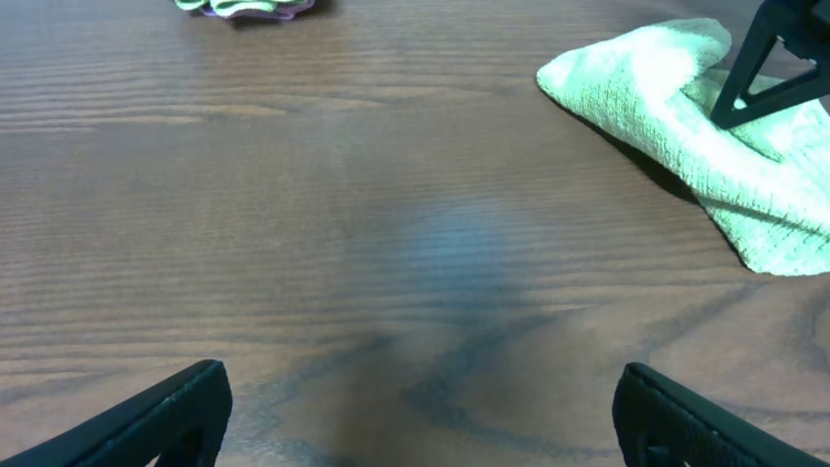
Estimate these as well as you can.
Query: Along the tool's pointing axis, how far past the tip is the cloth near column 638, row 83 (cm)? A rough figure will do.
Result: Still 22cm.
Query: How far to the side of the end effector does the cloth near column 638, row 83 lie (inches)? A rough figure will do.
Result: Probably 6in right.
